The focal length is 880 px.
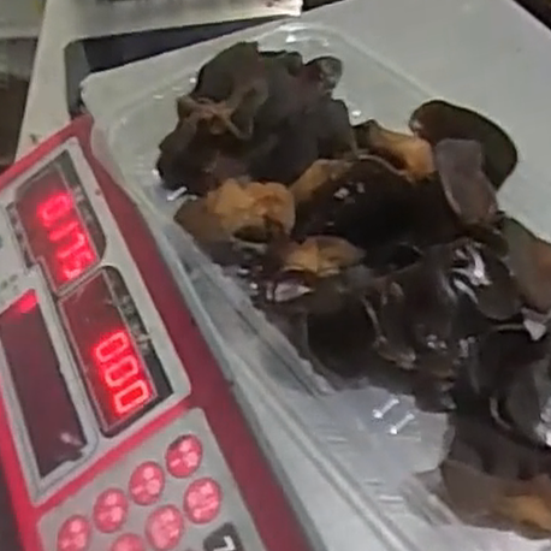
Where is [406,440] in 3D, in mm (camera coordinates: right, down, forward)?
(41, 51, 288)

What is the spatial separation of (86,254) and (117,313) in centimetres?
3.8

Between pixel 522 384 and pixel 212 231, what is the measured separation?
115 mm

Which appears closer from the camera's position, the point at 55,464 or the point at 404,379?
the point at 404,379

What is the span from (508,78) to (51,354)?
23.7cm

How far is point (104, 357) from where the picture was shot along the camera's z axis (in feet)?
1.19

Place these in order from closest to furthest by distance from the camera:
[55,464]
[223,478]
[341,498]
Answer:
[341,498], [223,478], [55,464]

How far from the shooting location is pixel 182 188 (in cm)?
35.2

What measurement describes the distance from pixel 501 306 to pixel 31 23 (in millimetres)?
1143

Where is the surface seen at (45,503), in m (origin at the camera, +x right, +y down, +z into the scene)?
(-0.088, 0.086, 0.346)

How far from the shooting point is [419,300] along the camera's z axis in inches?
10.78

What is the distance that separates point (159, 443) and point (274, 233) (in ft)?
0.30

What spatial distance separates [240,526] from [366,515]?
0.161 feet

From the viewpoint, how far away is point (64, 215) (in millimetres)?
409

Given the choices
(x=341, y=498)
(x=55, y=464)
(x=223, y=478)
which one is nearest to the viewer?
(x=341, y=498)

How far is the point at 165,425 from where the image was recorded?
1.099 feet

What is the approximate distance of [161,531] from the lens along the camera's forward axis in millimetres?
319

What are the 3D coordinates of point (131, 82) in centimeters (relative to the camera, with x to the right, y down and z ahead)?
(-6.7, -8.9, 39.8)

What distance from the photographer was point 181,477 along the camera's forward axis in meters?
0.33

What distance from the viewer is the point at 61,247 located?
398 millimetres

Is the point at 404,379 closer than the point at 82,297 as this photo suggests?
Yes

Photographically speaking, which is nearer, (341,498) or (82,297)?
(341,498)

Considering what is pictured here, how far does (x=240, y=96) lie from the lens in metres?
0.33
